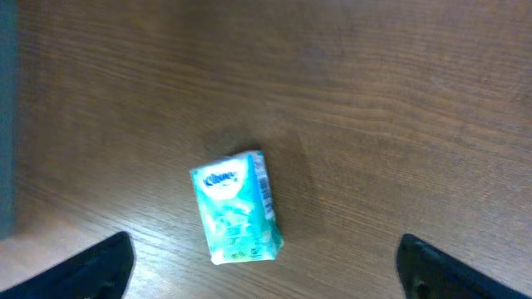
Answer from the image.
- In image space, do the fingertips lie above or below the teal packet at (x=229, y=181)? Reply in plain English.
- The fingertips appear below the teal packet at (x=229, y=181) in the photo.
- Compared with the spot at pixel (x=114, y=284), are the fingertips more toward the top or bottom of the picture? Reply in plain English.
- The fingertips are nearer the top of the picture than the spot at pixel (x=114, y=284).
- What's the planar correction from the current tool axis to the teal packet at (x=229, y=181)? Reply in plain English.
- Go 1.0 inches to the left and 1.1 inches down.
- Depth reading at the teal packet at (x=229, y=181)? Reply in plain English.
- Roughly 7.5 inches from the viewpoint.
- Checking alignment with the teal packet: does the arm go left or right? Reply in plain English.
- Pretty sure it's left.
